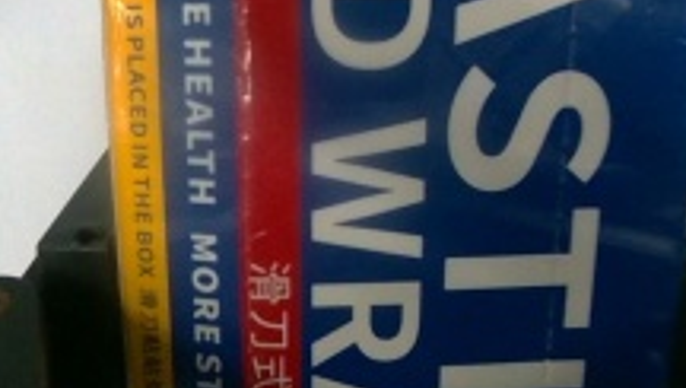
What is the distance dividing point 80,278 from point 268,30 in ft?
0.104

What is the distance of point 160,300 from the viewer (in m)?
0.061

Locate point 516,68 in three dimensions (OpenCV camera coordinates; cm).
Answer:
(1.4, -1.0, 5.6)

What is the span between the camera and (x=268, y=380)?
0.206ft

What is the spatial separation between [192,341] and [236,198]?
14mm

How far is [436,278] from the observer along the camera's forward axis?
2.39 inches

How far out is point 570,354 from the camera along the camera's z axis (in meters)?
0.065

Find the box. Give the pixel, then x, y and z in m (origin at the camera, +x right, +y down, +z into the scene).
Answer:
[443,87], at (0.008, -0.009, 0.056)

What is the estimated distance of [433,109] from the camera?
0.185ft

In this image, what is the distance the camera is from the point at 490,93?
0.057 m

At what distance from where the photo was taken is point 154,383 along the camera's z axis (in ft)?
0.209

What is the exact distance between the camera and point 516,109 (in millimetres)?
57

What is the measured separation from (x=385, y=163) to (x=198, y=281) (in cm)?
1.9

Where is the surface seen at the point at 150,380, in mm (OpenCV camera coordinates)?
(-18, 17, 64)
